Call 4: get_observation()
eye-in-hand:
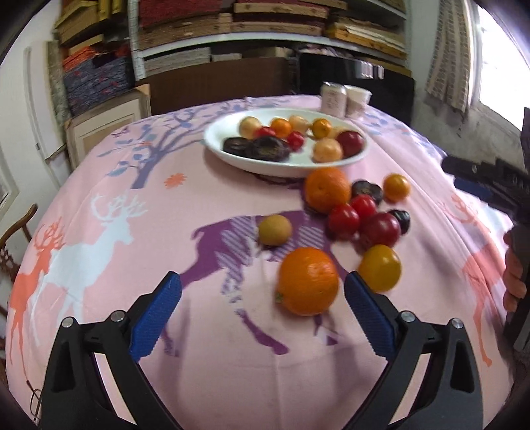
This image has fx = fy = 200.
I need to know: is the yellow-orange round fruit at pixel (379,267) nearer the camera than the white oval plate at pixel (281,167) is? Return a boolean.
True
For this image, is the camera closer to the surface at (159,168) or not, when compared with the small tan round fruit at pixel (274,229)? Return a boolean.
False
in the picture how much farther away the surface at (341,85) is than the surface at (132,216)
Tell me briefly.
Something like 189 millimetres.
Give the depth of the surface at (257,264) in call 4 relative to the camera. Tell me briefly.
That's 166 millimetres.
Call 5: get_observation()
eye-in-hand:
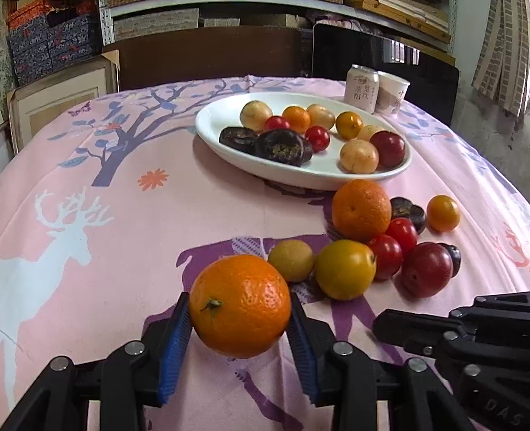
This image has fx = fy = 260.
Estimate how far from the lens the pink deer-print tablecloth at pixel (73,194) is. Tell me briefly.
214 millimetres, roughly.
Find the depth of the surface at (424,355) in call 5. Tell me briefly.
I'd estimate 99 millimetres.
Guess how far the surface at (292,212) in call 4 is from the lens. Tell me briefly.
Looks like 209 millimetres.
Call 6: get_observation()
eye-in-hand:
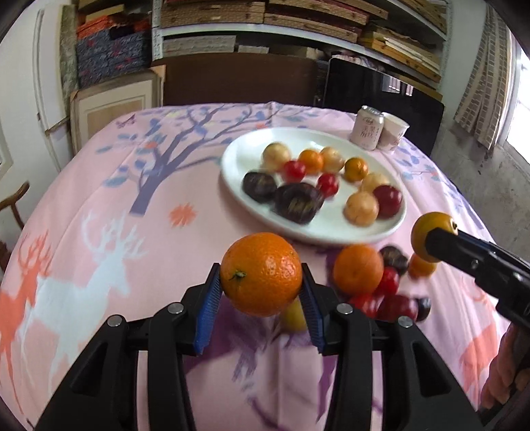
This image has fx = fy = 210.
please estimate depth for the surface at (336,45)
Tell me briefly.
Around 857 millimetres.
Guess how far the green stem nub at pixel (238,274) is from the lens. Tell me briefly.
It's 92 millimetres away.
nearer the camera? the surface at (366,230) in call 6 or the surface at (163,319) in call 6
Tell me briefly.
Closer: the surface at (163,319) in call 6
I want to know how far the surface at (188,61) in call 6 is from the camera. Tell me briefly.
I'd say 813 millimetres.
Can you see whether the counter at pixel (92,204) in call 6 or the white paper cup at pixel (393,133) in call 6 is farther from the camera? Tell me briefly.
Looks like the white paper cup.
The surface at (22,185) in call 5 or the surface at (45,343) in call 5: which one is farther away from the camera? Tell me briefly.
Farther: the surface at (22,185) in call 5
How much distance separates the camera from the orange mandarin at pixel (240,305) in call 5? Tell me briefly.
I'd say 89 millimetres.
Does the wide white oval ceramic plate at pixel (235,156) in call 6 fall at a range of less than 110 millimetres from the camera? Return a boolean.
False
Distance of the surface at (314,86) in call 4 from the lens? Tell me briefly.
Around 967 millimetres.
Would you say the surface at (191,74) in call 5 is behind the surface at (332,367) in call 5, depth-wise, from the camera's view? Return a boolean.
True
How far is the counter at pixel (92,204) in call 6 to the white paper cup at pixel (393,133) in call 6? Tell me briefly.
About 575 millimetres.
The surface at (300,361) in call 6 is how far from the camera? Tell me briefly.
133 millimetres from the camera.
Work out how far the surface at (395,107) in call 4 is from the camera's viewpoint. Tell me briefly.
The camera is 1075 millimetres from the surface at (395,107) in call 4.
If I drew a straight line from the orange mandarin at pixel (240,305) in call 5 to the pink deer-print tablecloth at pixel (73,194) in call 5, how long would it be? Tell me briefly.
My estimate is 233 millimetres.
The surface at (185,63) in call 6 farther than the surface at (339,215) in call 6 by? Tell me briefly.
The surface at (185,63) in call 6 sits 572 millimetres further back.
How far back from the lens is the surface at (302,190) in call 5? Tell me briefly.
Around 236 millimetres.
